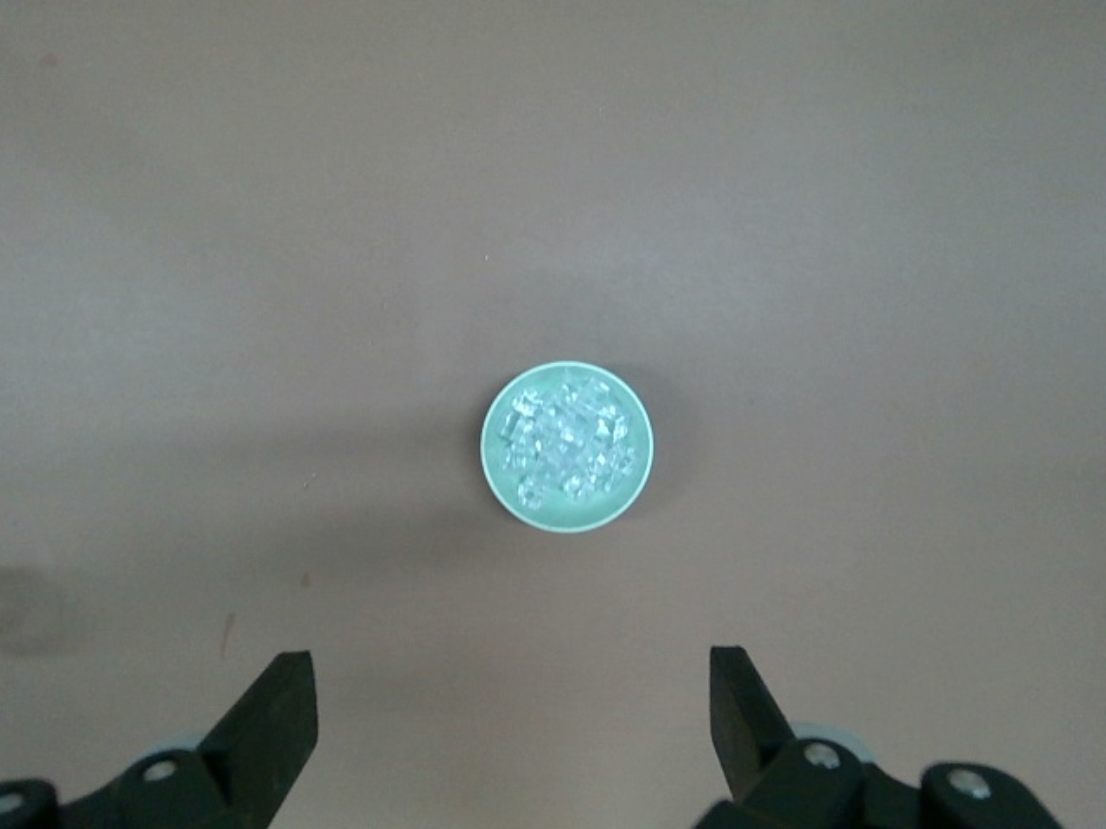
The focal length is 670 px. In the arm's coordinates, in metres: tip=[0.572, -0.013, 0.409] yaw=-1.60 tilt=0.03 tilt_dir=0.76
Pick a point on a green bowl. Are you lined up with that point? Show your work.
Green bowl: at (562, 513)
Going straight down, the gripper lands at: (549, 445)
Offset right in the image ≈ 0.011 m
Offset up in the image ≈ -0.055 m
Image right, in the arm's axes = (cos(yaw), sin(yaw)) = (cos(-1.60), sin(-1.60)) = (-0.029, -1.000)
Image up, in the arm's axes = (-sin(yaw), cos(yaw)) = (1.000, -0.029)
Move = offset right × image right + offset up × image up = 0.011 × (-0.029, -1.000) + (-0.055) × (1.000, -0.029) = (-0.055, -0.009) m
Target = tip + move = (0.572, -0.013) + (-0.055, -0.009) = (0.517, -0.022) m
Length of the move = √((-0.055)² + (-0.009)²) = 0.056 m
Lined up (within 0.02 m)? 0.056 ≥ 0.02, so no
